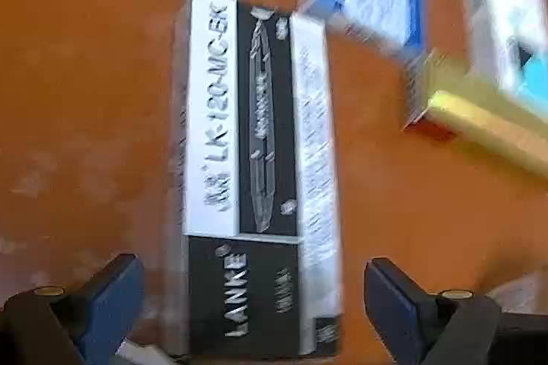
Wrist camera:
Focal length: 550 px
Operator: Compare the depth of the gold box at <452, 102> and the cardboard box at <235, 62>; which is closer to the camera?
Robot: The cardboard box is nearer the lens.
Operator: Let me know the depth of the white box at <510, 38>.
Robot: Somewhere near 312 millimetres.
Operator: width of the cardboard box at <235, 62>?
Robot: Close to 64 millimetres.
